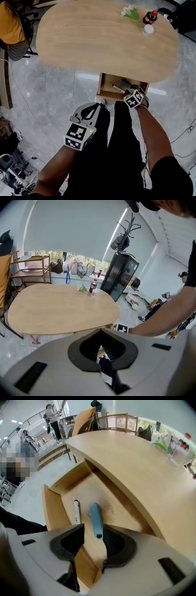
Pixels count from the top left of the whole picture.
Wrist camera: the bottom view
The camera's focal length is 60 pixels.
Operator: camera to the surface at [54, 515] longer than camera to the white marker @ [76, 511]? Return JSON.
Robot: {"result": false}
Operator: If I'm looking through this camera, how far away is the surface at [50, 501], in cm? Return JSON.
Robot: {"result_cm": 16.4}
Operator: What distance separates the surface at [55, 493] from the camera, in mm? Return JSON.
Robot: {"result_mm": 215}
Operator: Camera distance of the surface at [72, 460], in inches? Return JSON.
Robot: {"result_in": 38.3}
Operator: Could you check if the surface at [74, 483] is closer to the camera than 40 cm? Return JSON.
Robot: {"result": true}
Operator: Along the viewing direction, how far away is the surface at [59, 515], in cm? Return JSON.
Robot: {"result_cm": 16.2}
